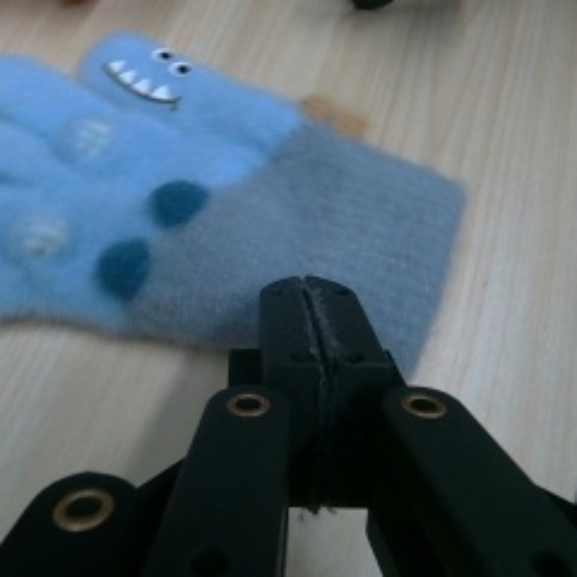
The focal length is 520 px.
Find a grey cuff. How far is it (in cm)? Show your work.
Position in the image: (313, 241)
Edges: (196, 221), (443, 282)
Size in the image = sqrt((443 - 196)^2 + (282 - 221)^2) = 254 px
Real size ≈ 6.4 cm
Depth = focal length * real size / size in the image = 520 * 6.4 / 254 = 13.1 cm
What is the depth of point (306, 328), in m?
0.086
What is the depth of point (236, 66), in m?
0.153
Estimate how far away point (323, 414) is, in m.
0.076
